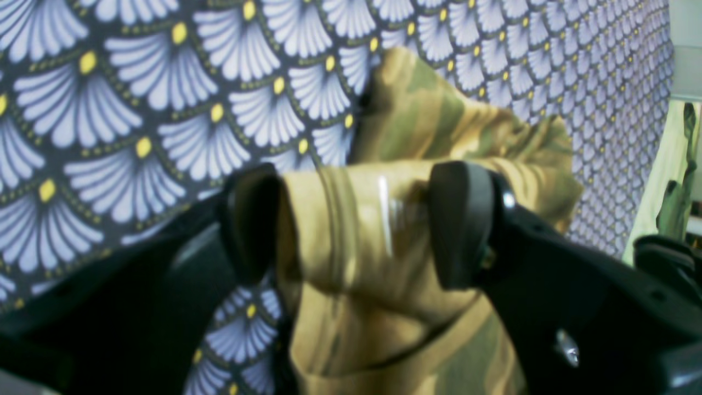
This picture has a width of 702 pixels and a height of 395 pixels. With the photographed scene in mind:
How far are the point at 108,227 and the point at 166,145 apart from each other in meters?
0.034

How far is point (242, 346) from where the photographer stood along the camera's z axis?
0.450 feet

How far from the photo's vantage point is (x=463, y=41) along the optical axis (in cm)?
18.5

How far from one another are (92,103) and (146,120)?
14mm

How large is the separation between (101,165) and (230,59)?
57mm

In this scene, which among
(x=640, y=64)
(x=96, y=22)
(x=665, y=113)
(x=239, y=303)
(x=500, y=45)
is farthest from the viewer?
(x=665, y=113)

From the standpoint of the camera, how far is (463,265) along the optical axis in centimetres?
8.5

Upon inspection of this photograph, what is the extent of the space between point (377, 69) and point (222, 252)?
10.9 cm

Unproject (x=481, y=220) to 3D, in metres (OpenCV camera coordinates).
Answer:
(0.034, 0.005, 0.081)

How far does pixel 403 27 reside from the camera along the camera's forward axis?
0.156 m

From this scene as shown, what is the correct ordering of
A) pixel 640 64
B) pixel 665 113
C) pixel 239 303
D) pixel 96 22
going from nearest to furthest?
pixel 96 22, pixel 239 303, pixel 640 64, pixel 665 113

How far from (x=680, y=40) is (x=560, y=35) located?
0.496m

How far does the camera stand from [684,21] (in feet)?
1.627

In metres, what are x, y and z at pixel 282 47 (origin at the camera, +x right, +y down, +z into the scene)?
(-0.031, -0.063, 0.122)

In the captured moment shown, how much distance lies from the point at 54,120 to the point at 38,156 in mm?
11

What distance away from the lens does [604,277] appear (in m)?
0.059

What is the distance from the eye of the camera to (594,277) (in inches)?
2.38

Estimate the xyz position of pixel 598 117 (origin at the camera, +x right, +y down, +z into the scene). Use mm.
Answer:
(279, -96, 341)

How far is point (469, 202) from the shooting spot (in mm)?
81

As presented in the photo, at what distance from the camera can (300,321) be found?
134mm

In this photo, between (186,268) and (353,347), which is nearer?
(186,268)

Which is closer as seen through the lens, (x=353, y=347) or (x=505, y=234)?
(x=505, y=234)

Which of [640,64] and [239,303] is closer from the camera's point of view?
[239,303]
